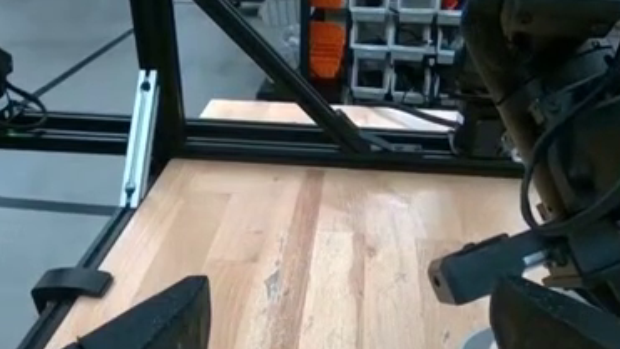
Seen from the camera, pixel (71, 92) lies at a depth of 10.1 feet.
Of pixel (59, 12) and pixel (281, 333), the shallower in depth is pixel (281, 333).
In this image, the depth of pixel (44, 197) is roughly 7.2 feet.
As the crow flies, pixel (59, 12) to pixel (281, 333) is 15.7 feet.
